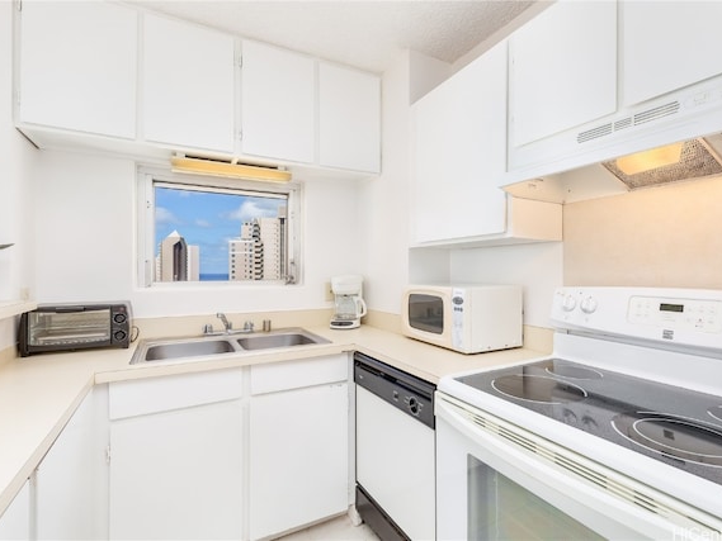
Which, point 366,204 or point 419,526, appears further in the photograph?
point 366,204

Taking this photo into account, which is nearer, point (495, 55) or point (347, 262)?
point (495, 55)

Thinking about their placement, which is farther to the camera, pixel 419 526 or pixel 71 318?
pixel 71 318

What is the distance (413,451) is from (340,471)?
23.5 inches

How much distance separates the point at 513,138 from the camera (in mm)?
1373

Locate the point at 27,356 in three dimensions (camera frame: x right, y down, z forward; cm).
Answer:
(-141, 36, 160)

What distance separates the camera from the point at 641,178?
1.23 m

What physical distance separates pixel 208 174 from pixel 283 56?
756mm

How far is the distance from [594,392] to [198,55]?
217 centimetres

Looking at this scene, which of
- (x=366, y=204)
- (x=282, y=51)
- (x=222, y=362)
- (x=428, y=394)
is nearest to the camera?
(x=428, y=394)

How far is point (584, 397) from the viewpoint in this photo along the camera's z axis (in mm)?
1047

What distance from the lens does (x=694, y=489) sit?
0.60 metres

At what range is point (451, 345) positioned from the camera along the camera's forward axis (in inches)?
62.8

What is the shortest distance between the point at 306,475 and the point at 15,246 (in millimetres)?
1589

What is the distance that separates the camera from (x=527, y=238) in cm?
147

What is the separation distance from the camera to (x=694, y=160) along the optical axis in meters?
1.06

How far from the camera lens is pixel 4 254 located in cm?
150

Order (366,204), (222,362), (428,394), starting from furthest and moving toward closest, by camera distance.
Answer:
(366,204) → (222,362) → (428,394)

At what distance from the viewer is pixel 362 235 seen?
2545 mm

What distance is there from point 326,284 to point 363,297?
26 centimetres

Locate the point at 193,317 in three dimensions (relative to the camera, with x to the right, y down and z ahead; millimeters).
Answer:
(-942, 265, 2114)

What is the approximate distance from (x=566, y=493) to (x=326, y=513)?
4.60ft

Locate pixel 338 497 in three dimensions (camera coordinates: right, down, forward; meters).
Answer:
(-0.11, 1.12, 1.84)
